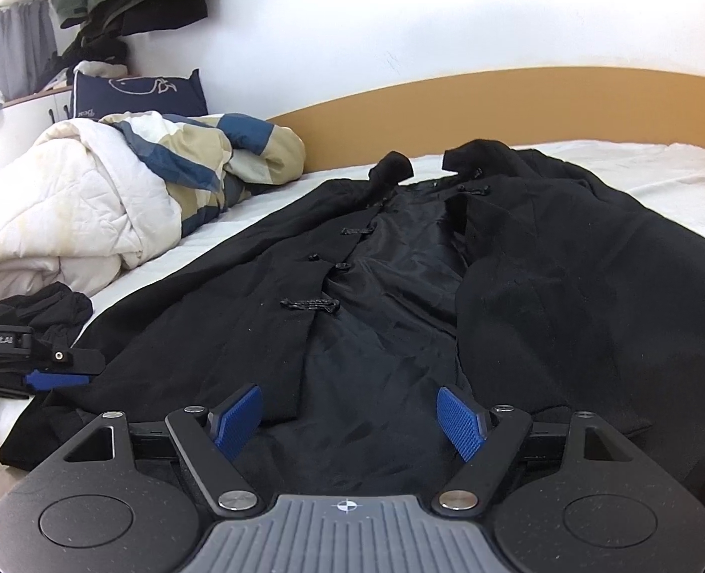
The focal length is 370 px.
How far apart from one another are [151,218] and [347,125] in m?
0.56

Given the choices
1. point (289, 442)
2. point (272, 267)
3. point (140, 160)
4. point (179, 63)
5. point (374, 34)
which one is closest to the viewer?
point (289, 442)

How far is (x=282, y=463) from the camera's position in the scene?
0.17 meters

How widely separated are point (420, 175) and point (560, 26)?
55.3cm

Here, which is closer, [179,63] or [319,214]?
[319,214]

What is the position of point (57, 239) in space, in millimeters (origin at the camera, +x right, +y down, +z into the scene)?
(-482, -85, 476)

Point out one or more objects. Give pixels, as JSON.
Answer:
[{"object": "black coat", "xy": [580, 289]}, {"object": "white bed", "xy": [655, 173]}]

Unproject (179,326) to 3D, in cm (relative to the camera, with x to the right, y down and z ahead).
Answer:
(-15.3, 3.4, 30.9)

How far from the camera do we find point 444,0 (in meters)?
0.72

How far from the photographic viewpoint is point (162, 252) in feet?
2.29

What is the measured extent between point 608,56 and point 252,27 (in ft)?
3.31

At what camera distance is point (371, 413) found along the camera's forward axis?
0.18 m

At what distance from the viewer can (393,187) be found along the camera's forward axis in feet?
1.91

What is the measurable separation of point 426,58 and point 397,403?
0.92 meters

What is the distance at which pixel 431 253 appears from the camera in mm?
325

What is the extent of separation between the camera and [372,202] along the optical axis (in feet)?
1.80

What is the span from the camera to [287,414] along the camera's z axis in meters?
0.19
